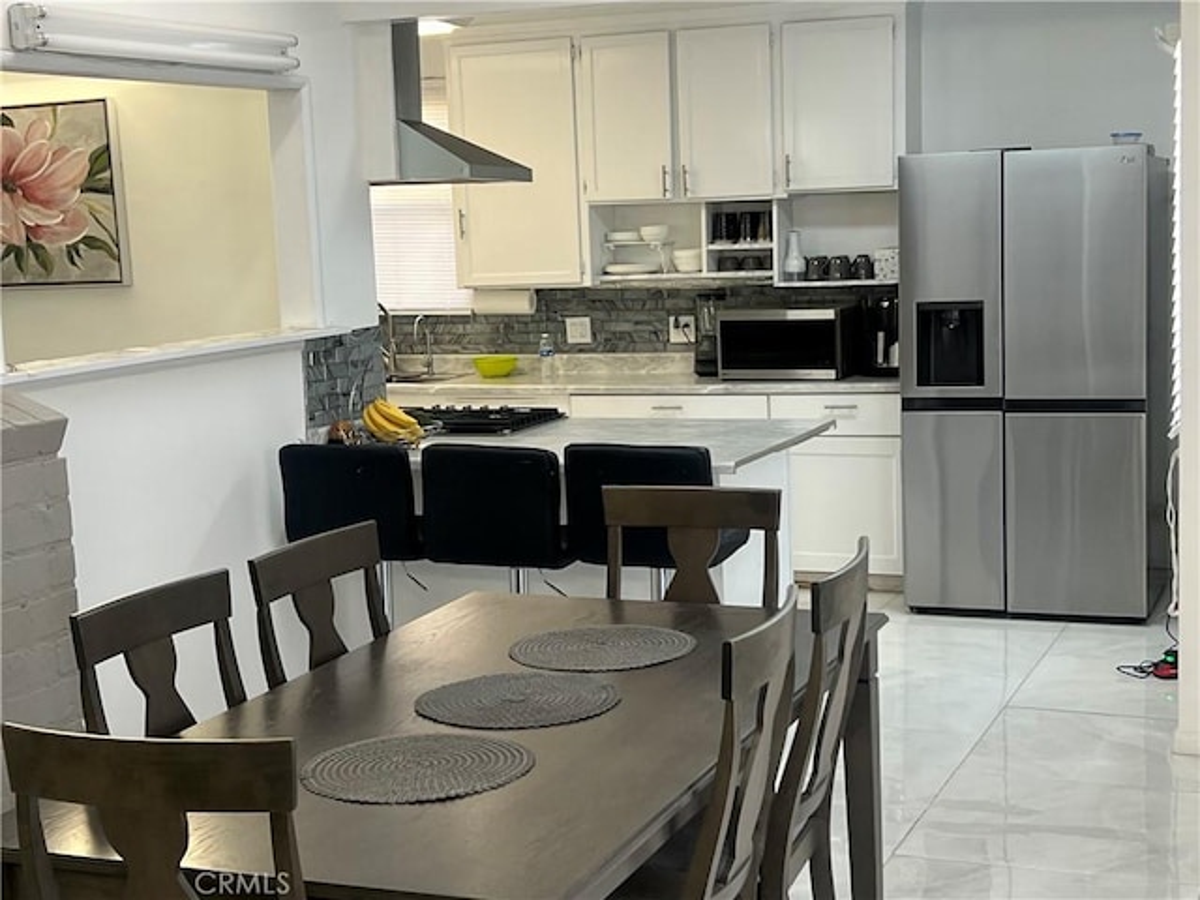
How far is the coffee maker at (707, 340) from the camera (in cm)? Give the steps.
Edge pixels: (709, 292), (706, 377)
Actual size ≈ 37.7 cm
Size in pixels = √((709 - 706)² + (377 - 292)²) = 85 px
Focal length ≈ 1620 px
Distance = focal length · actual size / size in pixels = 1620 · 37.7 / 85 = 718.5 cm
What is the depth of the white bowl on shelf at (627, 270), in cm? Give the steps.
Edge pixels: (603, 269), (659, 269)
Actual size ≈ 25.6 cm
Size in pixels = 659 - 603 = 56 px
Distance = focal length · actual size / size in pixels = 1620 · 25.6 / 56 = 740.6 cm
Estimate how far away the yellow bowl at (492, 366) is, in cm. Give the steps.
Edge pixels: (473, 366), (518, 365)
Actual size ≈ 20.8 cm
Size in pixels = √((518 - 473)² + (366 - 365)²) = 45 px
Distance = focal length · actual size / size in pixels = 1620 · 20.8 / 45 = 748.8 cm
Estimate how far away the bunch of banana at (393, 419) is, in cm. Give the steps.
Edge pixels: (365, 405), (419, 443)
Actual size ≈ 21.2 cm
Size in pixels = √((419 - 365)² + (443 - 405)²) = 66 px
Distance = focal length · actual size / size in pixels = 1620 · 21.2 / 66 = 520.4 cm
